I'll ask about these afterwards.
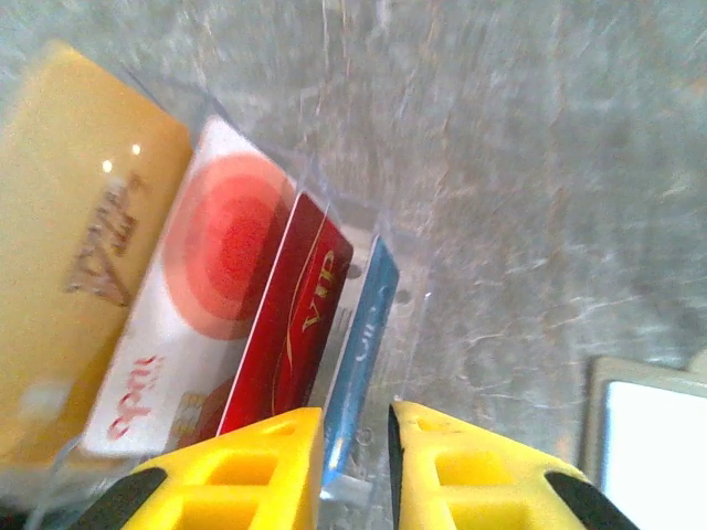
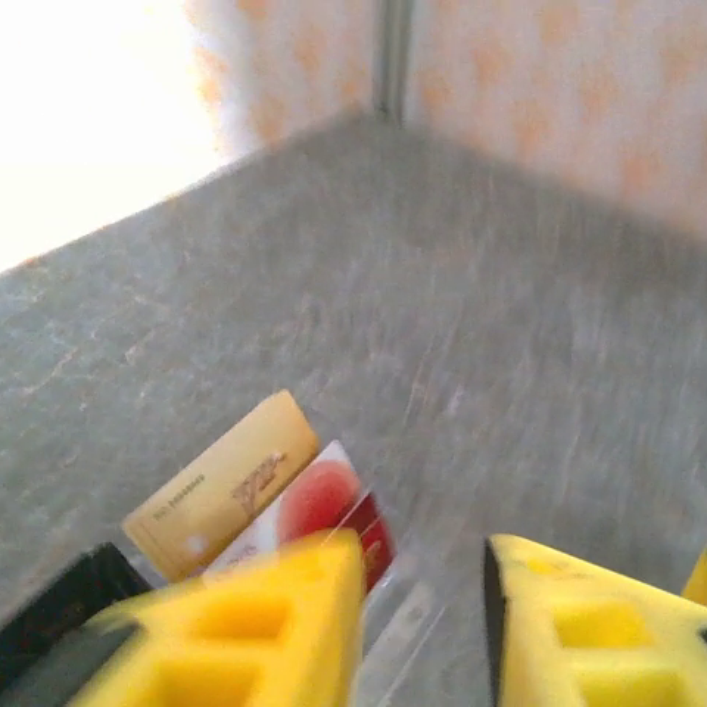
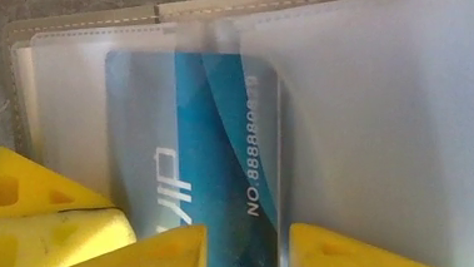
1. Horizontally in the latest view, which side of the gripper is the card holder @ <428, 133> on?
Right
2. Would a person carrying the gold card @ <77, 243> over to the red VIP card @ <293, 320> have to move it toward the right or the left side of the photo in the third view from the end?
Right
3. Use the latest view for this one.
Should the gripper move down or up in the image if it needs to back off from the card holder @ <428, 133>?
Down
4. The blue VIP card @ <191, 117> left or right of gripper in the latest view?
Left
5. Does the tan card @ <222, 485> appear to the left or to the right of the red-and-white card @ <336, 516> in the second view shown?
Left
